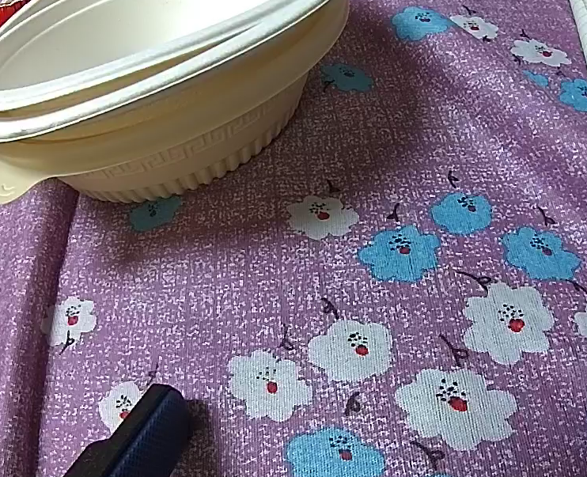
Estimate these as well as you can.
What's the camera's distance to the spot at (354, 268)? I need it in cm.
About 13.6 centimeters.
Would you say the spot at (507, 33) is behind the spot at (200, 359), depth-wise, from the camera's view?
Yes.
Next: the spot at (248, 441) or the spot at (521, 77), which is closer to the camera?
The spot at (248, 441).
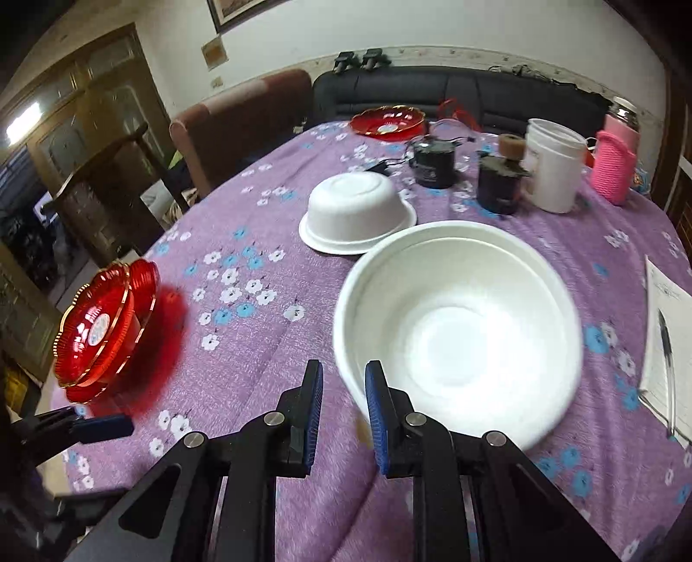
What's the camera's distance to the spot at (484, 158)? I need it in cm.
About 25.0 centimeters.
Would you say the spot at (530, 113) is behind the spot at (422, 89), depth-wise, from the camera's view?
No.
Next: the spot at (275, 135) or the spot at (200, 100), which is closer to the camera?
The spot at (275, 135).
